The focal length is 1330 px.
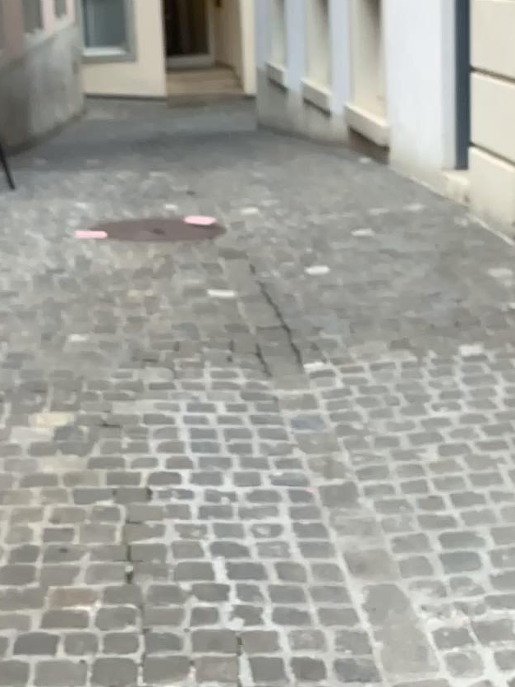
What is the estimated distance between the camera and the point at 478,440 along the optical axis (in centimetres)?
379

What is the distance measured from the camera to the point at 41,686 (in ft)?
8.77

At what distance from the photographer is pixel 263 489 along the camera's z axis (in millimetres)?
3537

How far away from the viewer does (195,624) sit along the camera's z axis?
9.52 ft

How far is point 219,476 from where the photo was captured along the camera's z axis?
361 centimetres

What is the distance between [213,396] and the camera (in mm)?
4140
